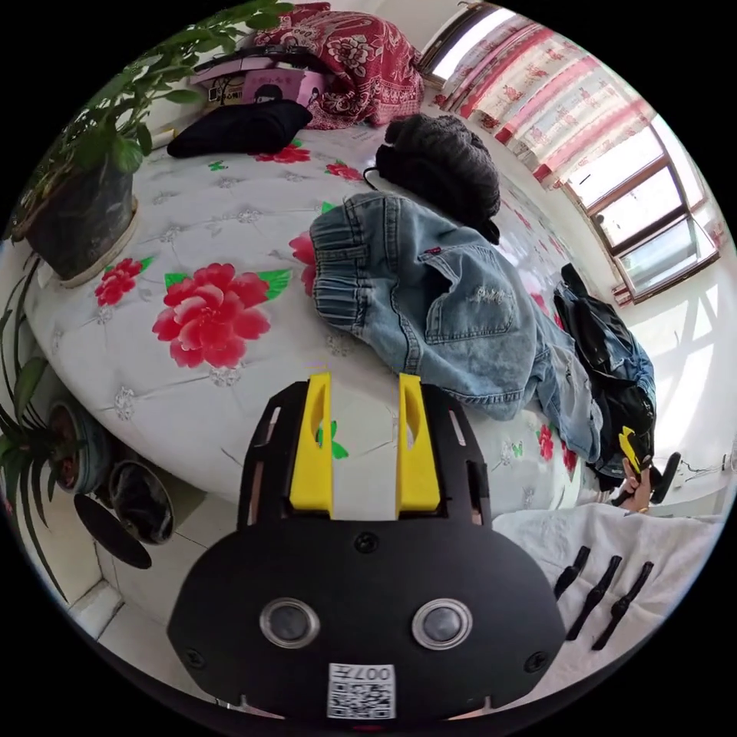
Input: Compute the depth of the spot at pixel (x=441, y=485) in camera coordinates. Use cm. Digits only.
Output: 6.6
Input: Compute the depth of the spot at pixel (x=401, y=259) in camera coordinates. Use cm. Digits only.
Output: 19.1
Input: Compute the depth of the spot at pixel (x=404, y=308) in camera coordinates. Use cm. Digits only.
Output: 21.5
